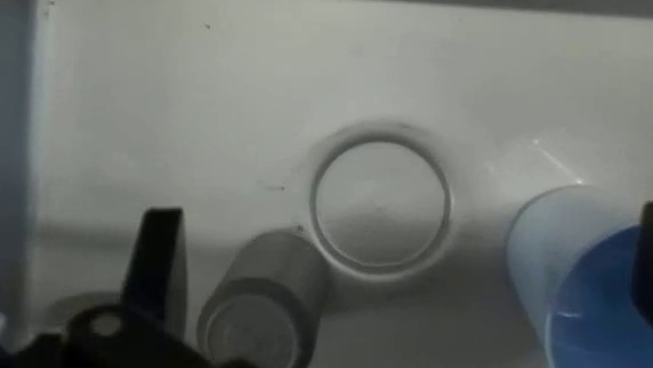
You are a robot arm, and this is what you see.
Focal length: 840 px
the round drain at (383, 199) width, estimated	39 millimeters
